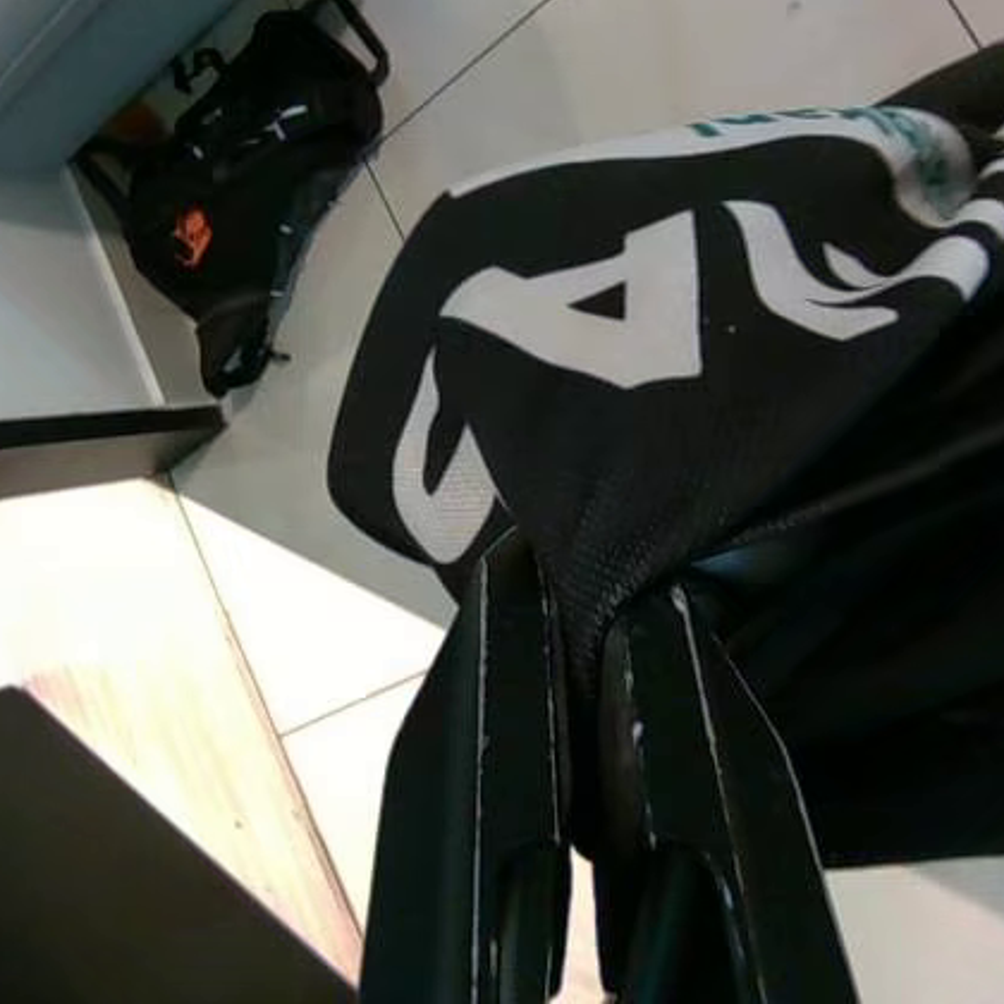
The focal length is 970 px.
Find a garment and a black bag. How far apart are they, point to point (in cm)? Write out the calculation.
Garment: at (806, 352), depth ≈ 10.9 cm
Black bag: at (280, 106), depth ≈ 101.8 cm
Offset in the image plane ≈ 41.9 cm
Depth offset = 101.8 - 10.9 = 90.9 cm
Straight-line distance = √(offset in the image plane² + depth offset²) = √(41.9² + 90.9²) = 100.1 cm
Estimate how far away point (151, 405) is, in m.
1.111
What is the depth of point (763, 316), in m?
0.120
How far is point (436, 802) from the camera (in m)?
0.069
